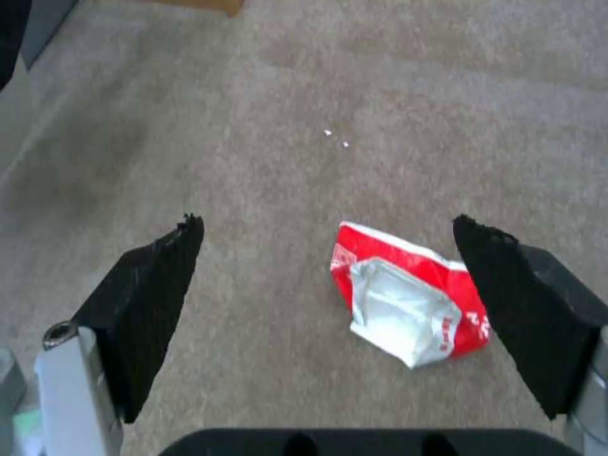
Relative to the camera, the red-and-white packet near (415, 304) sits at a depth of 272 millimeters.
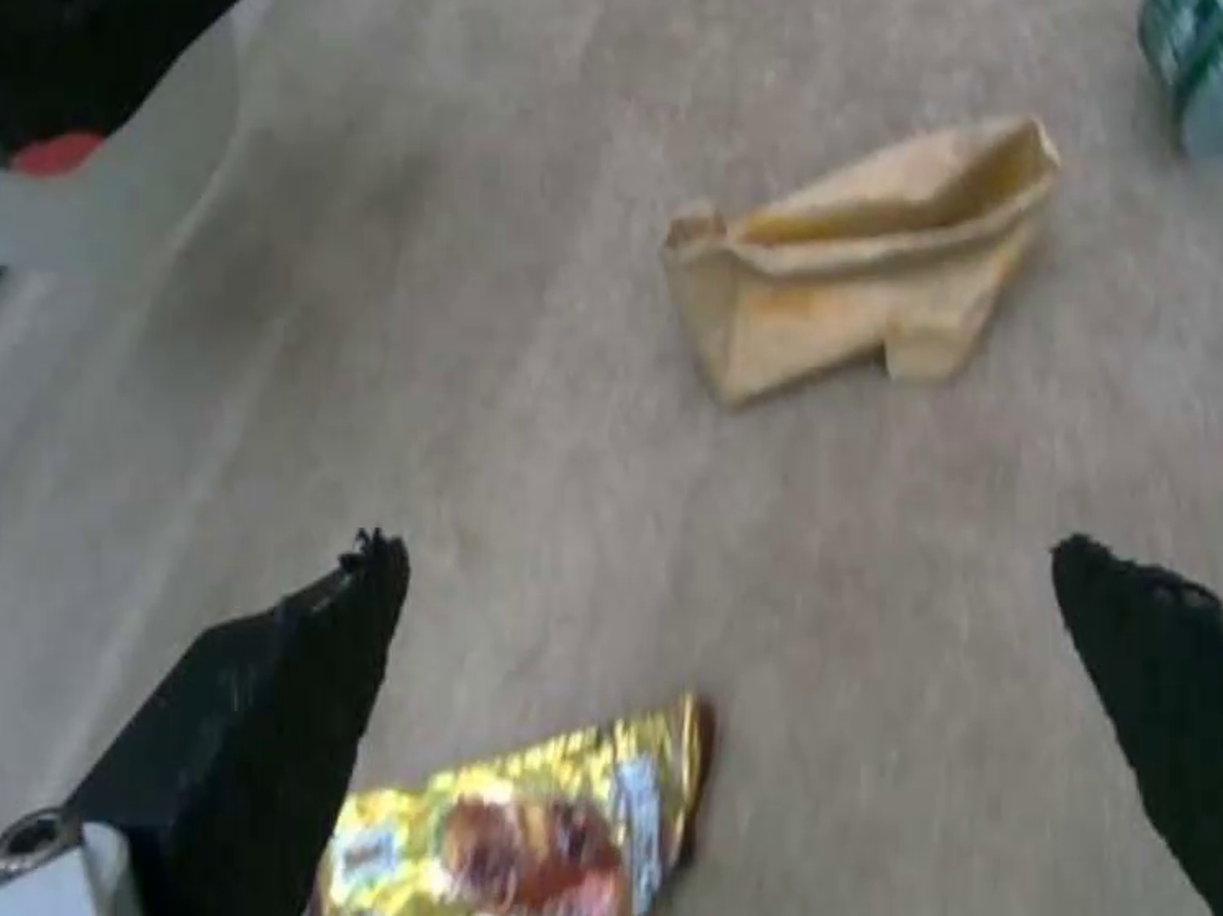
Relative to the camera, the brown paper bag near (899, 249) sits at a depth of 384 millimeters.
